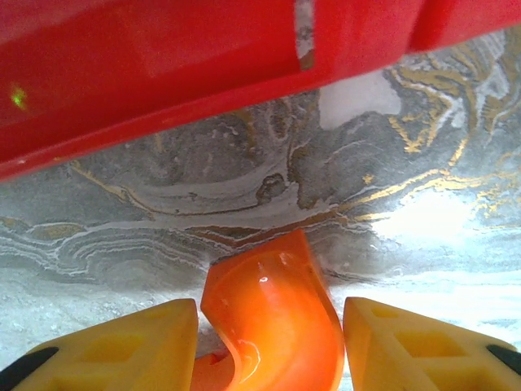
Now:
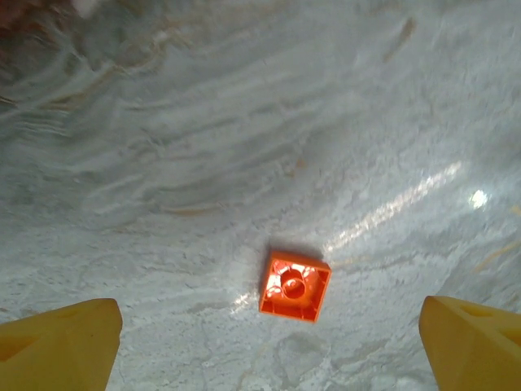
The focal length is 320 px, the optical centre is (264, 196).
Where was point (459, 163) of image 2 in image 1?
out of view
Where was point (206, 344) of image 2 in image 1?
out of view
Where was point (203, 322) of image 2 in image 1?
out of view
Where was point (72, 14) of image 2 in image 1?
[308, 115]
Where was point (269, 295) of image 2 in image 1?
out of view
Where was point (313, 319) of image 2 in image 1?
out of view
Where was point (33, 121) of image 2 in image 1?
[172, 245]
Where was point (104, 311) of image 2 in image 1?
on the gripper
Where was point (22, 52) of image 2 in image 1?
[198, 145]
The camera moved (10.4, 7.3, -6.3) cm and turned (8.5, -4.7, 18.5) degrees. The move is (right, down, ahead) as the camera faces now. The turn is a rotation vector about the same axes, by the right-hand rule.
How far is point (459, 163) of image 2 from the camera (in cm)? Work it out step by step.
Match in image 1: out of view, so can't triangulate
Estimated depth ≈ 16.9 cm
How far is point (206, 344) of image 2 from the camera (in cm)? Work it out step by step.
Match in image 1: out of view, so can't triangulate
Estimated depth ≈ 18.6 cm
